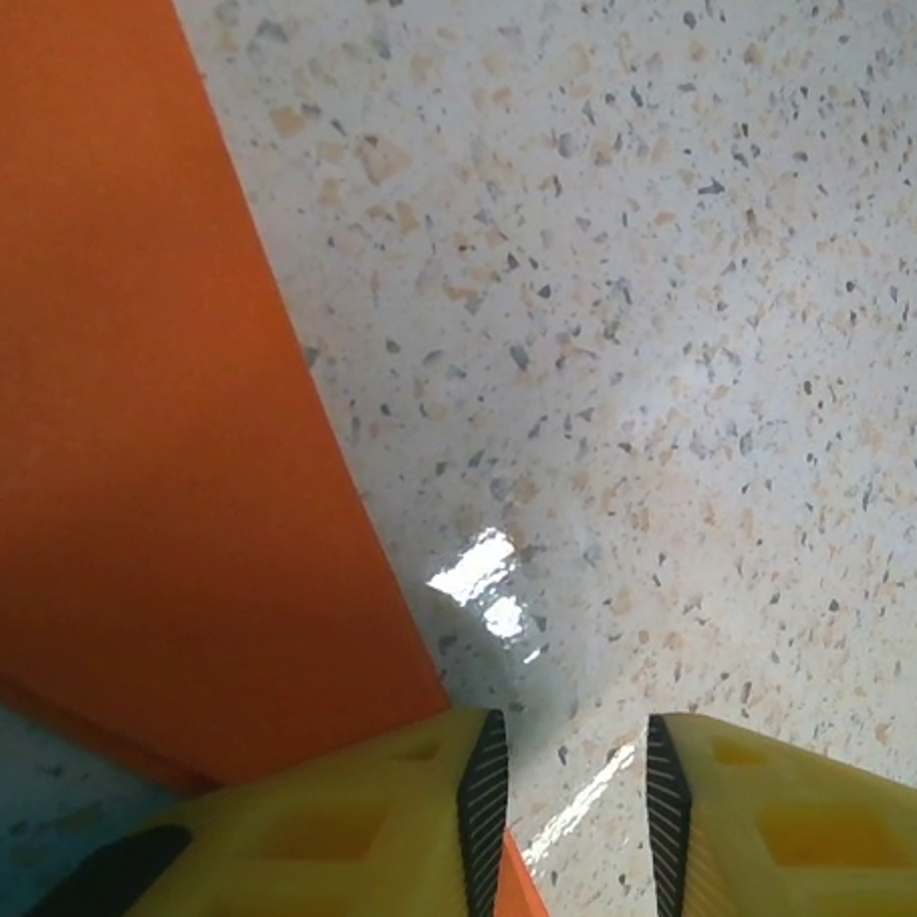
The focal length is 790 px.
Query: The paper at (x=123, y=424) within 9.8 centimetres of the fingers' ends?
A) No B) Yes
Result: B
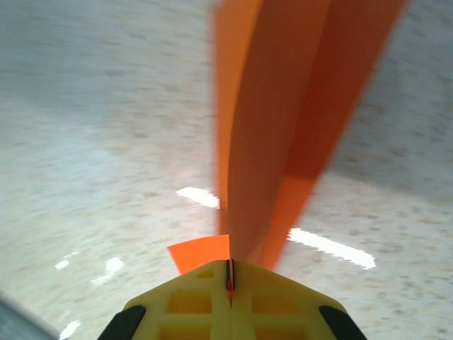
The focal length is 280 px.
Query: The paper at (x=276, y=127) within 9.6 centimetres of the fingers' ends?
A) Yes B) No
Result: A
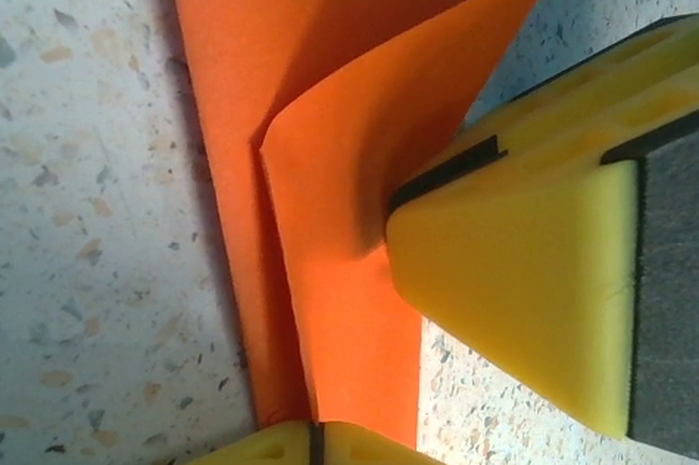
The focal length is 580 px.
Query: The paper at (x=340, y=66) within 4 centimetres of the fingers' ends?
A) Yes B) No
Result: B
